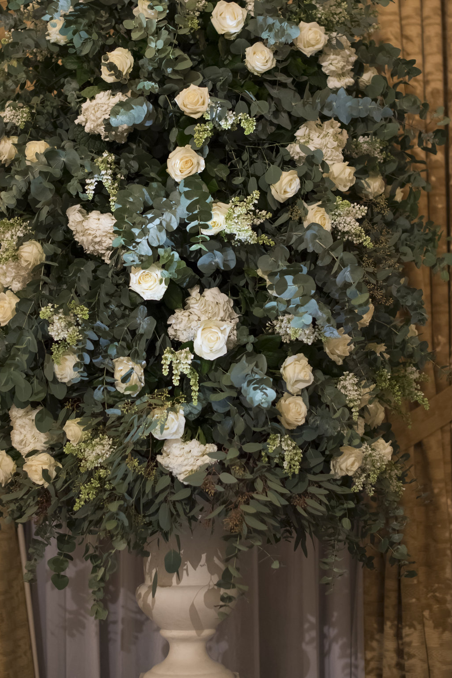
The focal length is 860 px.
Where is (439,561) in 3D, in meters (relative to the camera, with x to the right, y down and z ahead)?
(0.58, 0.60, 2.41)

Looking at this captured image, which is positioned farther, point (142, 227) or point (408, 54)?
point (408, 54)

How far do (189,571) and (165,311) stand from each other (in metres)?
0.56

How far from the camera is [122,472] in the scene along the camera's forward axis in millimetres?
1592

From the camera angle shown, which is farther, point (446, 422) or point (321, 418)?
point (446, 422)

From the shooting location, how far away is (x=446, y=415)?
8.07ft

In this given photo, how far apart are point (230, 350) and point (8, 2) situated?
85cm

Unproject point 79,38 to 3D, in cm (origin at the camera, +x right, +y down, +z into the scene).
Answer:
(-29, -59, 166)

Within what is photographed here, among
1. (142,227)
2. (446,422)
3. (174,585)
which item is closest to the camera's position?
(142,227)

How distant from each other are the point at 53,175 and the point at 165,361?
422 millimetres

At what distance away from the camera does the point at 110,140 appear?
165 centimetres

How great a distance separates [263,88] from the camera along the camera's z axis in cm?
173

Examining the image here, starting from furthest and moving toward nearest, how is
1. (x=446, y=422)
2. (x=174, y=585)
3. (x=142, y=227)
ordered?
(x=446, y=422), (x=174, y=585), (x=142, y=227)

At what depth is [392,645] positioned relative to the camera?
2399mm

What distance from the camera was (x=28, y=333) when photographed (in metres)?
1.64

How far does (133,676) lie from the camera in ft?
8.20

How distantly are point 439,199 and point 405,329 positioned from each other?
80 cm

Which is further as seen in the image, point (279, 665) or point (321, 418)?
point (279, 665)

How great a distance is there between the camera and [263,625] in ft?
8.39

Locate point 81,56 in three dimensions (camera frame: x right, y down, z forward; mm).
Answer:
(-294, -576, 1719)

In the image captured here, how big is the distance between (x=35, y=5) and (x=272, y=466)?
105 cm

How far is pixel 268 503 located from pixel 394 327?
0.47m

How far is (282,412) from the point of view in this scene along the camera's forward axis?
1620 mm
